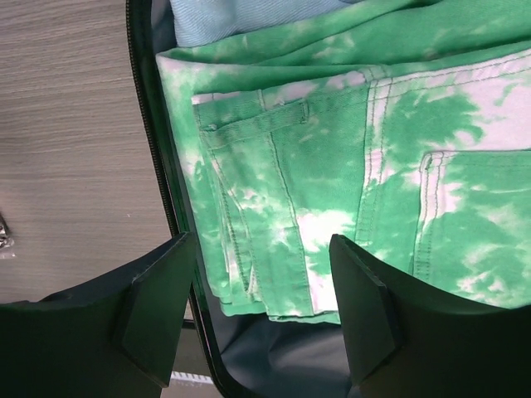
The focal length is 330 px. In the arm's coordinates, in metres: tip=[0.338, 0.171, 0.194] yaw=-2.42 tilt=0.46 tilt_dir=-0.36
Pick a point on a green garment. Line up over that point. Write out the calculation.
Green garment: pixel (307, 122)
Spot straight below the gripper: (284, 184)
Error right in the picture ≈ 0.011 m
Error up in the picture ≈ 0.042 m
Picture right, in the arm's axes = (cos(yaw), sin(yaw)) = (cos(-2.42), sin(-2.42)) = (-0.751, -0.661)
Picture up, in the arm's axes = (-sin(yaw), cos(yaw)) = (0.661, -0.751)
Move = error right × picture right + error up × picture up = 0.011 × (-0.751, -0.661) + 0.042 × (0.661, -0.751) = (0.020, -0.039) m
New position = tip + move = (0.338, 0.171) + (0.020, -0.039) = (0.358, 0.132) m
Length of the move = √(0.020² + (-0.039)²) = 0.044 m
Already lined up (within 0.02 m)? 0.044 ≥ 0.02, so no
